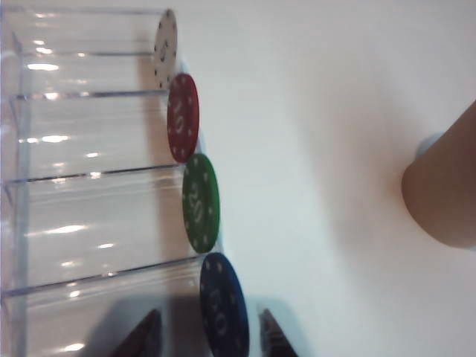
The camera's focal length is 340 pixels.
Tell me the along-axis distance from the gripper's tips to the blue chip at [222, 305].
8mm.
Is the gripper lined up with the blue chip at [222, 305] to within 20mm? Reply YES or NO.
YES.
